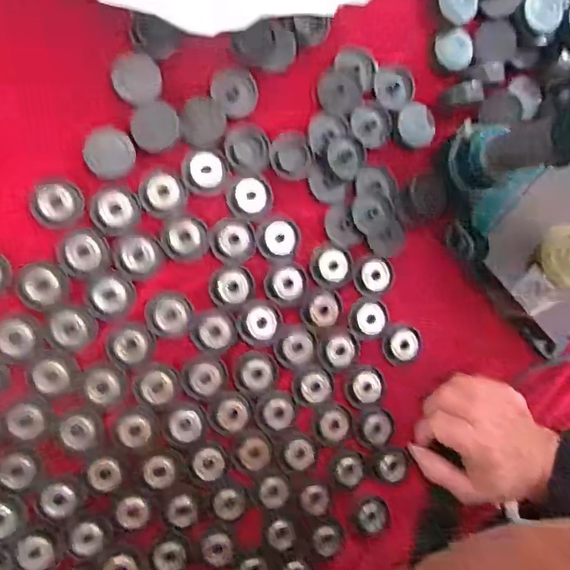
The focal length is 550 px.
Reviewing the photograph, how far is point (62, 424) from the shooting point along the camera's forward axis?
0.38 m

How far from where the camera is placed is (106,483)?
0.39 metres

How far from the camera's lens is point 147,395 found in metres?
0.39

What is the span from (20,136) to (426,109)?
11.60 inches

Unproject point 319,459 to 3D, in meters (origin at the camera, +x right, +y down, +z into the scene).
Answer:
(0.026, 0.135, 0.426)

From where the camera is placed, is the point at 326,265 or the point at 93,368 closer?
the point at 93,368

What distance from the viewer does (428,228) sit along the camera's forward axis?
0.46 metres

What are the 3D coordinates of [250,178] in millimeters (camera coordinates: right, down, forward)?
(-25, -77, 402)

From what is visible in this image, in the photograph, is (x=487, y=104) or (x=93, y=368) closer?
(x=93, y=368)

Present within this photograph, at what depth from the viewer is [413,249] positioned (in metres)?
0.48

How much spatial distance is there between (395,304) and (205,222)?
20.4cm

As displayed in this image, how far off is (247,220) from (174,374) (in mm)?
121

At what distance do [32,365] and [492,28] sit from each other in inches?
16.58

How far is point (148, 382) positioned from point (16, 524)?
127 millimetres

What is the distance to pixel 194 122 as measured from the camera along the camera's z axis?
1.283 ft

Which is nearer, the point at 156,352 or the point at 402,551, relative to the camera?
the point at 156,352

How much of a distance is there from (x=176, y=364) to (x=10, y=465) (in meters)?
0.13

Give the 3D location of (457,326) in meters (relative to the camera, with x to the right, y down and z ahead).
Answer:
(0.149, 0.036, 0.480)

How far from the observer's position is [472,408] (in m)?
0.42

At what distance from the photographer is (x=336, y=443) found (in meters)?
0.43

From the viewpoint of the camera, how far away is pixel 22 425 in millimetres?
370
